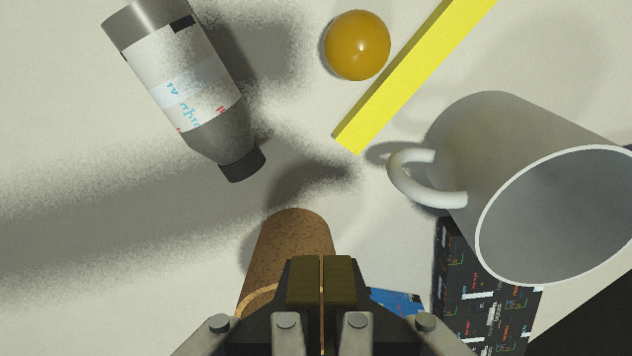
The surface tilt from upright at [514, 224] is 1°.
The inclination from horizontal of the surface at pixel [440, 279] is 90°.
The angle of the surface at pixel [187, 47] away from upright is 45°.
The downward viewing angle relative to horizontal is 61°.
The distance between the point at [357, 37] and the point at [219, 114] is 8.8 centimetres.
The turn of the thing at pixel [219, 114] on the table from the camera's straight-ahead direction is 22°.
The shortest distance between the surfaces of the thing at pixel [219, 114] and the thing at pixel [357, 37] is 5.6 centimetres.
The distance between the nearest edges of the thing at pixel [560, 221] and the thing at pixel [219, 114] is 8.0 centimetres.
